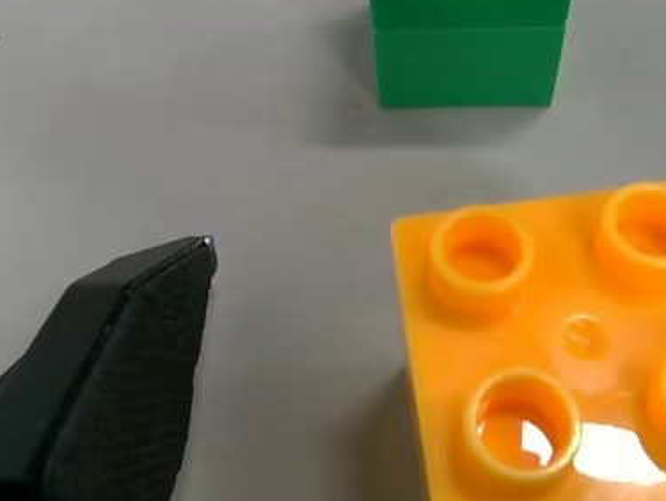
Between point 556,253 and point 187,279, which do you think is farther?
point 187,279

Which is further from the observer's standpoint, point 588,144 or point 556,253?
point 588,144

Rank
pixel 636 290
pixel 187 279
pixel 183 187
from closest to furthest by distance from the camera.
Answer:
pixel 636 290, pixel 187 279, pixel 183 187

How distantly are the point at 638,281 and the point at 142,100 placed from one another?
96 mm

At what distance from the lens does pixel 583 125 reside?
116 mm

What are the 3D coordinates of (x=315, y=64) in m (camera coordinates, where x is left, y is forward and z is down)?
(0.003, 0.131, -0.035)

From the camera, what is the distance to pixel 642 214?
0.070 m

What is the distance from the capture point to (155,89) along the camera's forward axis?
13.2cm

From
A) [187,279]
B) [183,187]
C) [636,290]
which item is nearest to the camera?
[636,290]

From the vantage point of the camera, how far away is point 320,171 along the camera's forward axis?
0.117m

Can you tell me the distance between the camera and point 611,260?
0.067 meters

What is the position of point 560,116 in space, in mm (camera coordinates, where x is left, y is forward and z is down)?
(-39, 118, -23)

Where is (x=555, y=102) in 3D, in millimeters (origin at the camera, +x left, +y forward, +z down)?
(-39, 119, -26)

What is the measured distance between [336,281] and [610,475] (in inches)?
2.09

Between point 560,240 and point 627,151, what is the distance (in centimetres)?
5.0

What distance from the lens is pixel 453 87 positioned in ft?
0.385

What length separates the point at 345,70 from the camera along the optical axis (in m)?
0.129

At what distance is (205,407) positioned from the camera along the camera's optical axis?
97 mm

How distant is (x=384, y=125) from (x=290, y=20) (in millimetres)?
34

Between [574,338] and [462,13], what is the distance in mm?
58

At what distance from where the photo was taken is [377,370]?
0.097 metres

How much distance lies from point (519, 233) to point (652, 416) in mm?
21

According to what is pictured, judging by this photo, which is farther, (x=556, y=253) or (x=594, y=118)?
(x=594, y=118)
